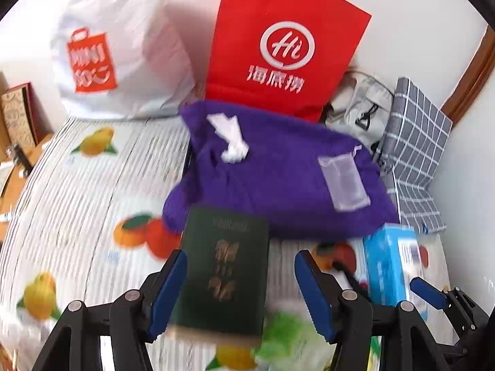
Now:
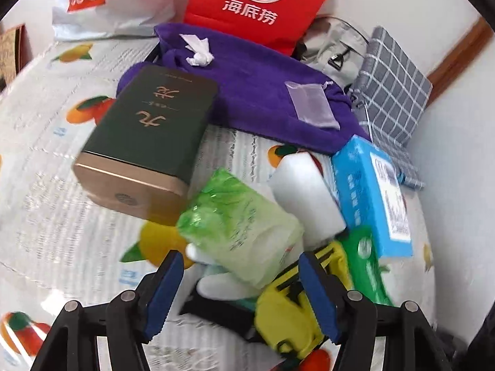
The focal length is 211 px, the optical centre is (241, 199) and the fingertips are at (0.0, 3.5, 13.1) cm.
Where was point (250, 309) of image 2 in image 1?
out of view
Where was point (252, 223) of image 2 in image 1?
[305, 347]
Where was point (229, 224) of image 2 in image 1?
[289, 349]
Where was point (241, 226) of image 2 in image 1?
[298, 349]
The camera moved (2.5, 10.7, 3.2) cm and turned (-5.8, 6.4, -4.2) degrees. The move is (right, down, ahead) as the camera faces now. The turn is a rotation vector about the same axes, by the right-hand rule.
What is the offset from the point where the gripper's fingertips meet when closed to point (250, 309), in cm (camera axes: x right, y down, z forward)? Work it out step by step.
In image 1: out of view, so can't triangulate
Depth ≈ 15.0 cm
Right of the camera ≈ 0.7 cm
Down from the camera ≈ 8.6 cm
From the fingertips = (right, down, depth) − fingertips = (0.7, 8.6, 15.0) − (0.0, 3.5, 13.1) = (0.7, 5.1, 1.9) cm
Is that point where the fingertips would close? no
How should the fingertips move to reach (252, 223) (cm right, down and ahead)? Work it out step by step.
In image 1: (305, 347)
Lens distortion: too large to triangulate
Depth ≈ 13.9 cm
Right of the camera = (x − centre x) × depth / focal length = (252 − 241) × 13.9 / 211 = 0.7 cm
Down from the camera = (y − centre y) × depth / focal length = (223 − 199) × 13.9 / 211 = 1.6 cm
From the fingertips = (right, down, depth) − fingertips = (0.7, 1.6, 13.9) − (0.0, 3.5, 13.1) = (0.7, -1.9, 0.8) cm
Is that point where the fingertips would close? maybe
